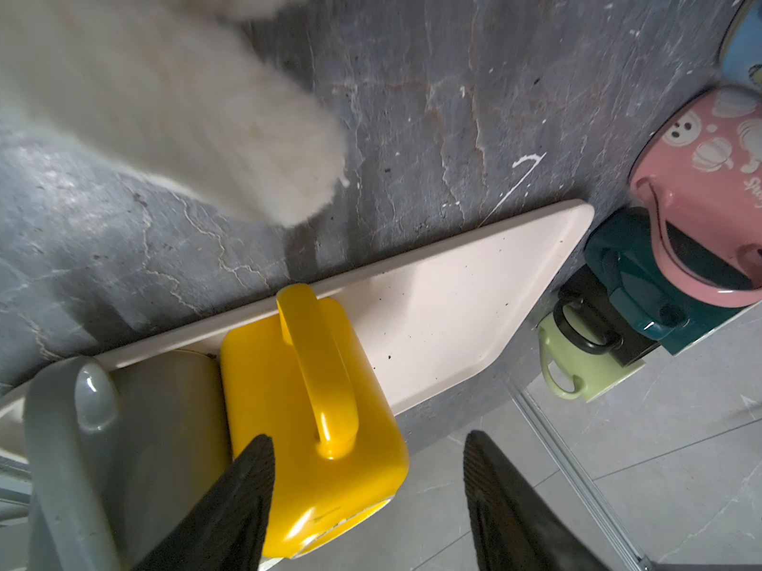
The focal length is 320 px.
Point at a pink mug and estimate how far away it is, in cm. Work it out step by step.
Location: (730, 169)
Edge pixels: (729, 87), (729, 307)
Span in pixels = 307 − 87 = 220 px
Physical span ≈ 13.7 cm
Depth = focal length × physical span ÷ span in pixels = 320 × 13.7 ÷ 220 = 19.9 cm
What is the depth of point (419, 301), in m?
0.247
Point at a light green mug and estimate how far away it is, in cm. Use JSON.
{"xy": [594, 373], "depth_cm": 38.6}
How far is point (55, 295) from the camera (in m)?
0.122
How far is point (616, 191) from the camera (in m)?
0.273
